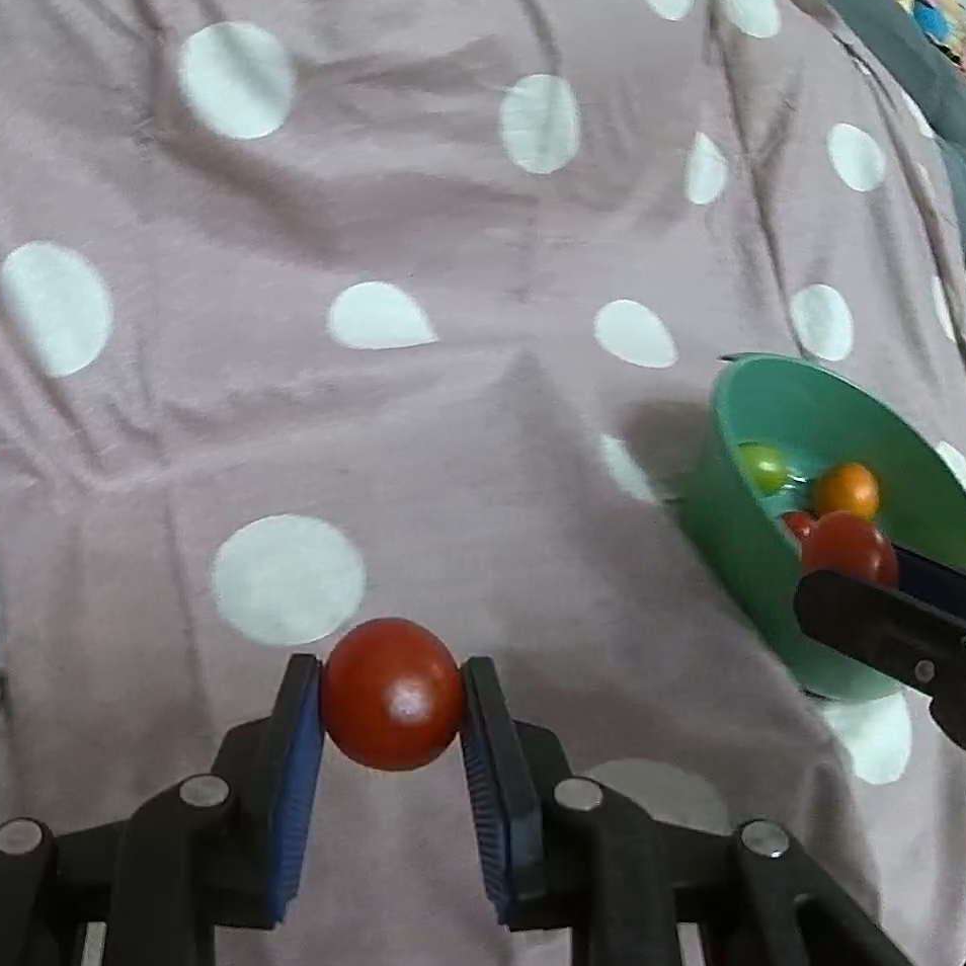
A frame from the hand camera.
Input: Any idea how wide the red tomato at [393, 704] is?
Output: Around 2.5 centimeters, I'd say.
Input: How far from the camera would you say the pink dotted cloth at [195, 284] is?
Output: I'd say 31.1 centimeters.
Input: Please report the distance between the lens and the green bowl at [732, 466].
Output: Close to 23.5 centimeters.
